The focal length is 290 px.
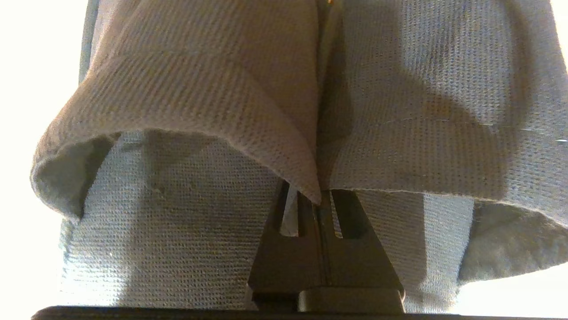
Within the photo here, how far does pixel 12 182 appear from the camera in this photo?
9.78 inches

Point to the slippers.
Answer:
(213, 88)
